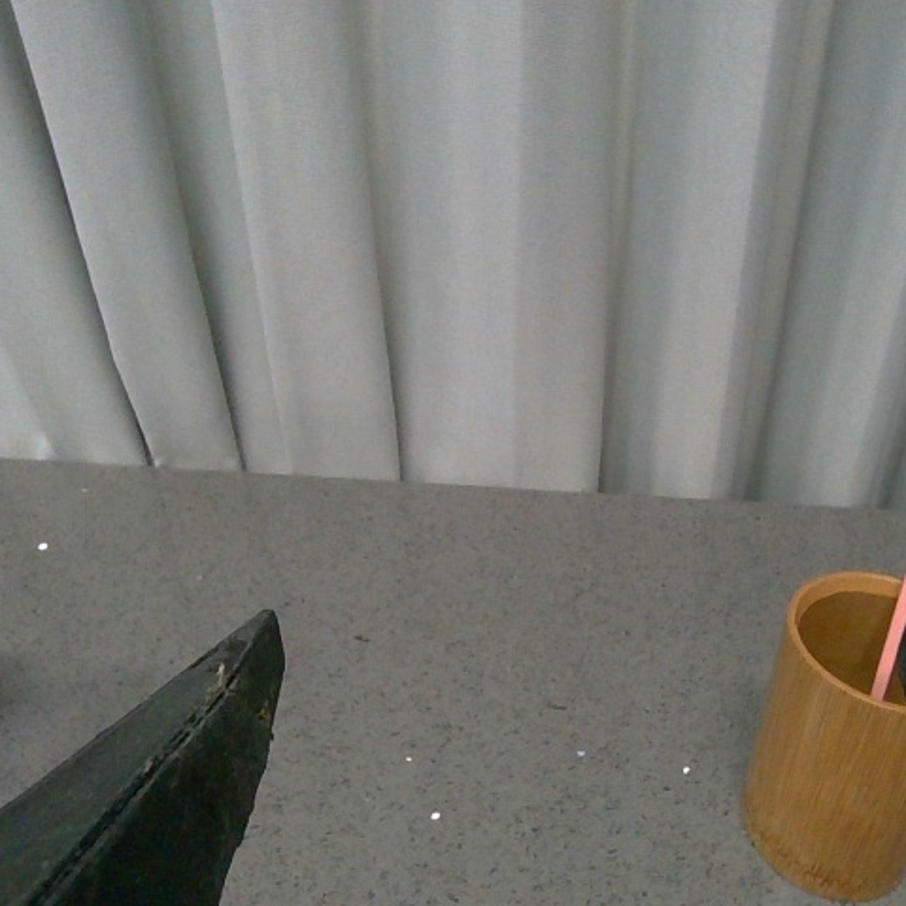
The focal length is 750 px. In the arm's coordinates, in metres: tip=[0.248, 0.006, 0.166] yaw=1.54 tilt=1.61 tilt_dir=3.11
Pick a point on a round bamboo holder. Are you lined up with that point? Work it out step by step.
Round bamboo holder: at (857, 742)
Where the gripper would land if lowered vertically: below the picture
Offset right in the picture: about 0.119 m
Offset up in the picture: about 0.128 m
Picture right, in the arm's axes = (cos(yaw), sin(yaw)) = (cos(1.54), sin(1.54)) = (0.031, 1.000)
Picture up, in the arm's axes = (-sin(yaw), cos(yaw)) = (-1.000, 0.031)
Move = offset right * picture right + offset up * picture up = 0.119 * (0.031, 1.000) + 0.128 * (-1.000, 0.031) = (-0.124, 0.123) m
Goal = tip + move = (0.248, 0.006) + (-0.124, 0.123) = (0.124, 0.129) m
Length of the move = sqrt((-0.124)^2 + 0.123^2) = 0.175 m
Lined up (within 0.02 m)? 0.175 >= 0.02, so no
